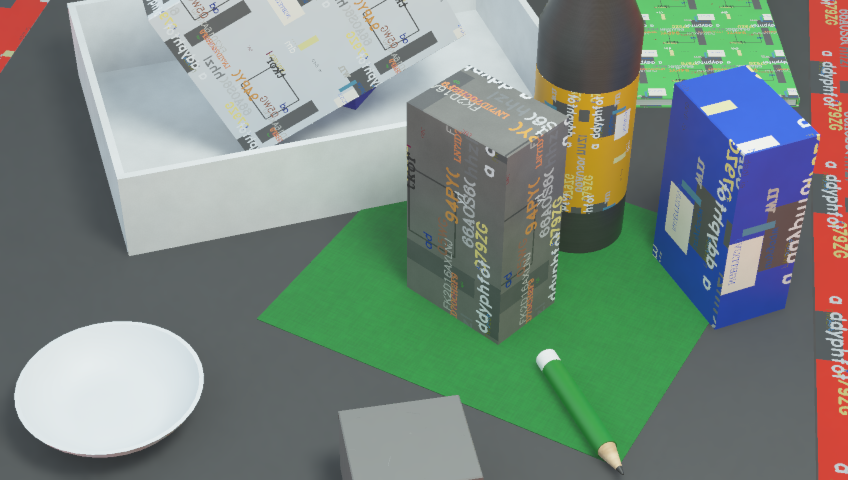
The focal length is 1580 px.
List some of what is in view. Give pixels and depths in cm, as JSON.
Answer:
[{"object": "box", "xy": [733, 194], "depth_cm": 108.6}, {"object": "marker", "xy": [579, 408], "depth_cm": 108.1}]

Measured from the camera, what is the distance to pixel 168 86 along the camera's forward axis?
139.6 centimetres

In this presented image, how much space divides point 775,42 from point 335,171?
460 millimetres

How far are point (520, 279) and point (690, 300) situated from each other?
145mm

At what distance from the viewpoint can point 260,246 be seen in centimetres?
123.4

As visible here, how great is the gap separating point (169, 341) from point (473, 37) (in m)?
0.485

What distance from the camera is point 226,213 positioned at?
122.8 centimetres

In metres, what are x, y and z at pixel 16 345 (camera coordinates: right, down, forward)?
(-0.296, 0.077, 1.147)

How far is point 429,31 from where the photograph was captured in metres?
1.275

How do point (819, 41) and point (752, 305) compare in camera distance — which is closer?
point (752, 305)

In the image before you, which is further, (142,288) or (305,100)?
(305,100)

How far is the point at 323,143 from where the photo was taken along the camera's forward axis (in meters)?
1.215

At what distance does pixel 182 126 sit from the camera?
4.428 ft

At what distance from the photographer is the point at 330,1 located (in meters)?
1.232

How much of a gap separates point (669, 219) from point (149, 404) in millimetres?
406

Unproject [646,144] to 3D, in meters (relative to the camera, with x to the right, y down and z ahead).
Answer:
(0.188, -0.081, 1.339)

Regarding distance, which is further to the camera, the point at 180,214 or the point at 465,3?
the point at 465,3

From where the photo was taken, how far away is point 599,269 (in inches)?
47.80
